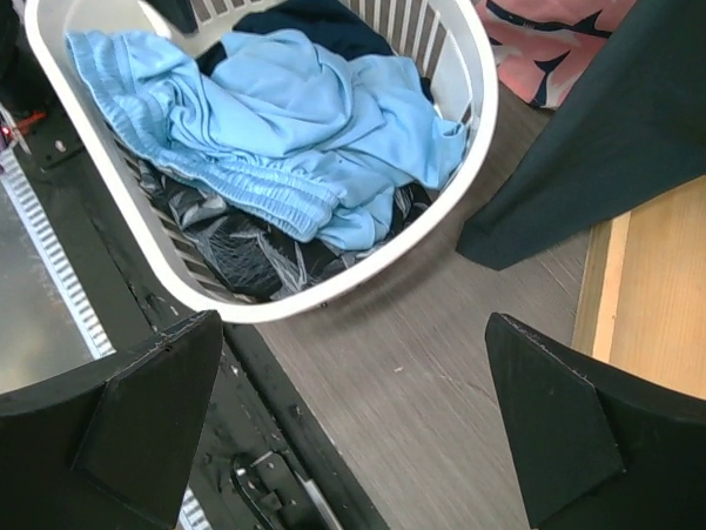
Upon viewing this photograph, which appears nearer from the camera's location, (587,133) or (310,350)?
(587,133)

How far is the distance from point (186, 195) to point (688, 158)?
0.428m

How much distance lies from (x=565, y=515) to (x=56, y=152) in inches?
24.38

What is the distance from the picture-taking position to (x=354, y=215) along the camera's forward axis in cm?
38.8

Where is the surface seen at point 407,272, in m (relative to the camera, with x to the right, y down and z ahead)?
(0.057, 0.008, 0.490)

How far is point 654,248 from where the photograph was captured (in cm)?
47.3

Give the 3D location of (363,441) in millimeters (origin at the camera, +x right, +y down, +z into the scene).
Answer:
(11, 176, 456)

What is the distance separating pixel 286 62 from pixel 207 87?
74 millimetres

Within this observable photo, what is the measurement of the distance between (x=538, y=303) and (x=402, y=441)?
0.650 feet

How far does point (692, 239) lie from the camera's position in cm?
47.3

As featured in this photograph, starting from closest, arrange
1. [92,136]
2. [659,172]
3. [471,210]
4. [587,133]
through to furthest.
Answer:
[587,133], [92,136], [659,172], [471,210]

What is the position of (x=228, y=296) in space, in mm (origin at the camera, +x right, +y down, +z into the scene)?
(-105, 27, 388)

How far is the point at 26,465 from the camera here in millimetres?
63

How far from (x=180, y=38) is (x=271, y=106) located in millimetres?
165

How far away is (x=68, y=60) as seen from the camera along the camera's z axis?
0.408m

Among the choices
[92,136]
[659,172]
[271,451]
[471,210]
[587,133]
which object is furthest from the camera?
[471,210]

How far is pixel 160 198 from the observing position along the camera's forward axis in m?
0.385

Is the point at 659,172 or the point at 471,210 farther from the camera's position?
the point at 471,210

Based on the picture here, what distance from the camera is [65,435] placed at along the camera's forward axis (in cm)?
7.2

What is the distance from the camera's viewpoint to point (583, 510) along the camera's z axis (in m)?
0.086

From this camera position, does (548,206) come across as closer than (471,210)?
Yes

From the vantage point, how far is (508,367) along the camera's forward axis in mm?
129

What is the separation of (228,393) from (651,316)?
43.8 centimetres
